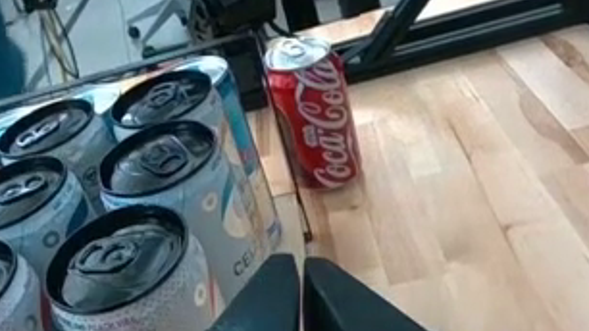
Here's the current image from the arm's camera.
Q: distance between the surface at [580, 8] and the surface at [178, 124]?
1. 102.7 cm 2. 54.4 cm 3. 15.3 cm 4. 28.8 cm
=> 2
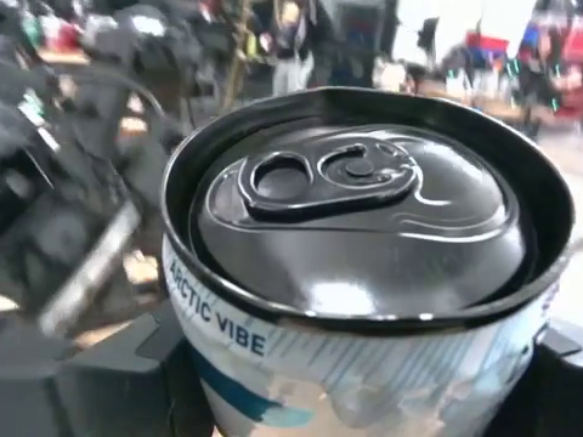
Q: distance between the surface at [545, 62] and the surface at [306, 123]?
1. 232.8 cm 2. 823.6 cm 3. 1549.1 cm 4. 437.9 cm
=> 4
